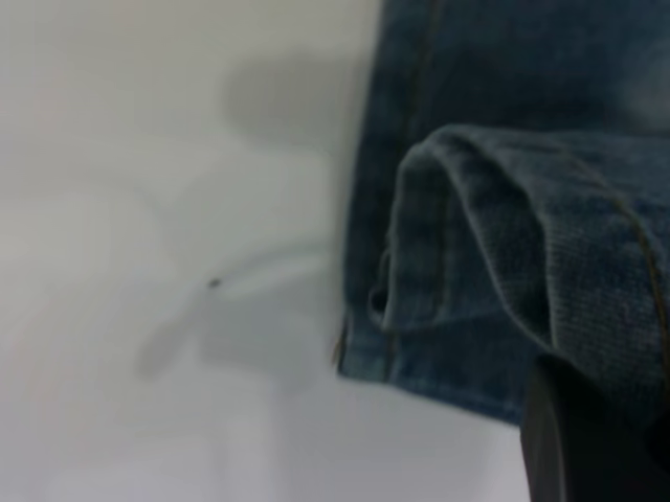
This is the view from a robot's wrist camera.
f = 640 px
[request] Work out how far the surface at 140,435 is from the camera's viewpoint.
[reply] 0.214 meters
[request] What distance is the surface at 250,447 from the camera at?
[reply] 0.210 meters
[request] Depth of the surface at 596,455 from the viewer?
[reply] 0.092 meters
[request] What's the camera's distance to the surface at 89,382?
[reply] 0.213 meters
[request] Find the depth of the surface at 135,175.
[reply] 0.213 meters
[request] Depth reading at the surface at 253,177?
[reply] 0.214 meters
